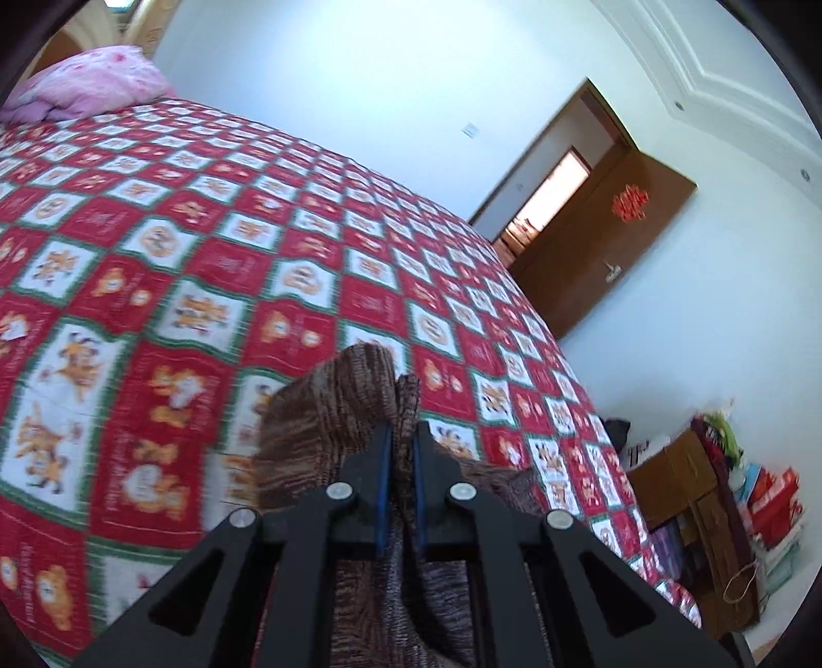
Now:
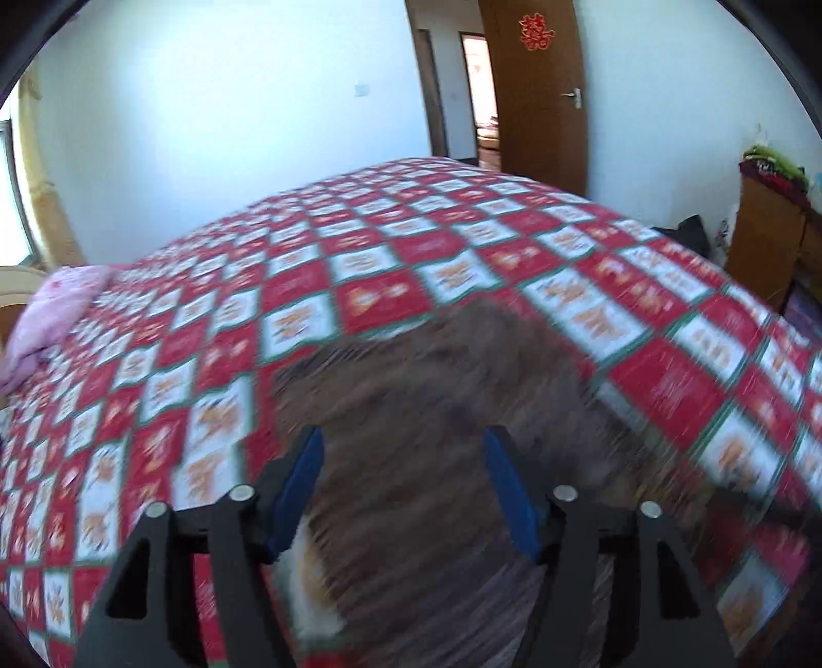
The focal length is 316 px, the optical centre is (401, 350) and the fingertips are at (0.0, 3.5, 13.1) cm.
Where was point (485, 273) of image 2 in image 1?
[510, 410]
